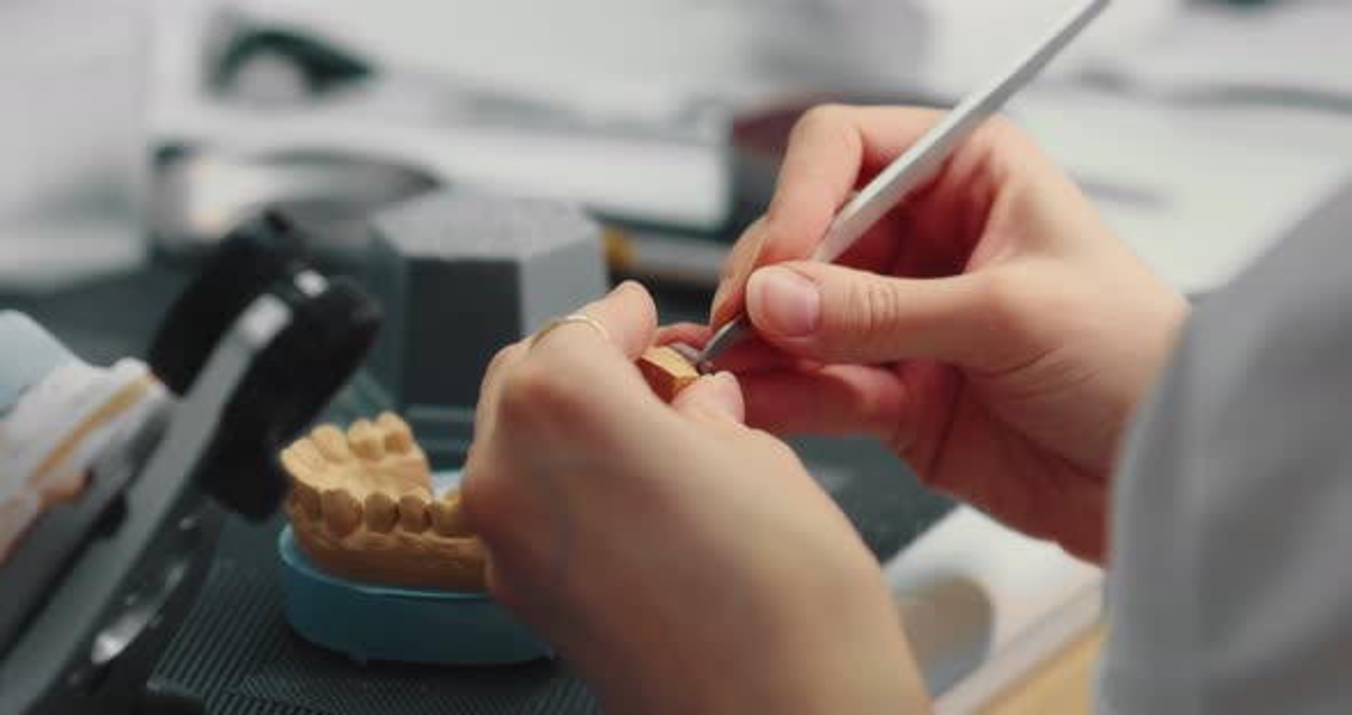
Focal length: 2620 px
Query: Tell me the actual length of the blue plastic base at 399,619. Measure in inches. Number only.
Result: 2.8
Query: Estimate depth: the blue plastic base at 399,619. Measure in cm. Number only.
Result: 66.3
